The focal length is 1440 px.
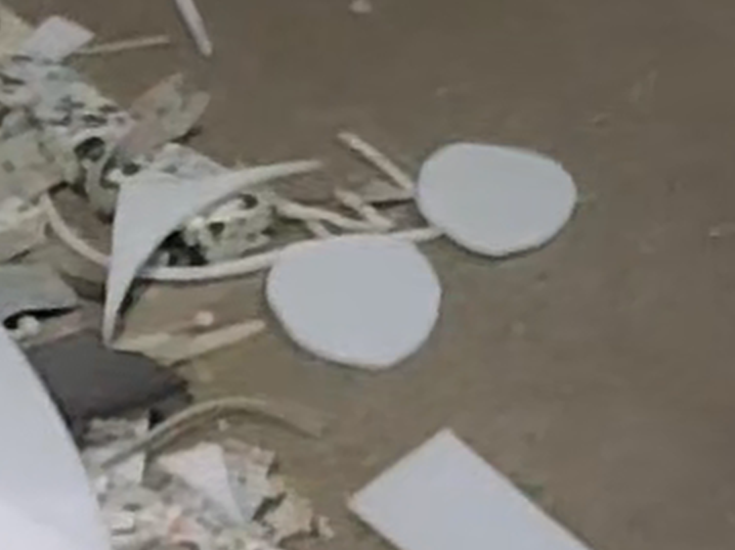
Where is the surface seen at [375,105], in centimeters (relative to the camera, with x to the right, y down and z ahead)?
(0.9, -18.7, 157.0)

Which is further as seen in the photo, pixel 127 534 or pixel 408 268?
pixel 408 268

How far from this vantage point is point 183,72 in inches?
64.40

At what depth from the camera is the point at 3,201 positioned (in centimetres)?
138.5

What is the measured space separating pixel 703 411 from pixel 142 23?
0.878m

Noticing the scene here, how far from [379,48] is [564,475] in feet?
2.264

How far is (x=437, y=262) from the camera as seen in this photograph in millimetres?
1356

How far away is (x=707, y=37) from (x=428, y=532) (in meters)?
0.837

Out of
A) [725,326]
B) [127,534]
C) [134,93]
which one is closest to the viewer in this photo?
[127,534]

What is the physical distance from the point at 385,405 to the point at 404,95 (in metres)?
0.479

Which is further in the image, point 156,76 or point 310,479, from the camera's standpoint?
point 156,76

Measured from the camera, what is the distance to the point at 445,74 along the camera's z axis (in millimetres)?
1637

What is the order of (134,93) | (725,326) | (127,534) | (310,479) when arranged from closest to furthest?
(127,534)
(310,479)
(725,326)
(134,93)

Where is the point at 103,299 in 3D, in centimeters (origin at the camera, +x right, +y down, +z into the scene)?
(-22.9, 2.0, 127.5)

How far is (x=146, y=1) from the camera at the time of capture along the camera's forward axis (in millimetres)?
1786

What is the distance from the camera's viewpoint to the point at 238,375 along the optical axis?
125.0cm

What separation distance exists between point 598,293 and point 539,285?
0.055 m

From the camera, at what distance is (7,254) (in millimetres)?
1347

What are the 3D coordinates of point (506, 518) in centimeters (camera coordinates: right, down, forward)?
(10.3, 17.8, 107.9)

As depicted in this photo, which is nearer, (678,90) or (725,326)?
(725,326)

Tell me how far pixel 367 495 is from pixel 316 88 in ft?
2.026

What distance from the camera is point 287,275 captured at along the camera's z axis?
1.341 meters

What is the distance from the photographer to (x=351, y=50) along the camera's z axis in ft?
5.497
